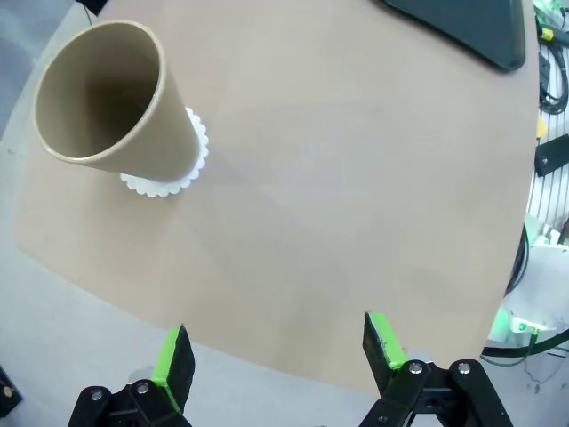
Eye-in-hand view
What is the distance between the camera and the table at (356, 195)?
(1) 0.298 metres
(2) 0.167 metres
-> 1
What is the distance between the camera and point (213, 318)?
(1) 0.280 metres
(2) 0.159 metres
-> 1
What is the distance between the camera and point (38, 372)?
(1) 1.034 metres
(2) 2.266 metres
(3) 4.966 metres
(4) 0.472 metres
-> 1
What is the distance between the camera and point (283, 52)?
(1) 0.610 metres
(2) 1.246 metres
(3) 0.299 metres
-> 3
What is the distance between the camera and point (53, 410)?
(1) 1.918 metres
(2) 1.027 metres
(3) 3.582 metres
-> 2
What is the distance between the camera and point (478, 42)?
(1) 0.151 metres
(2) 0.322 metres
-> 2
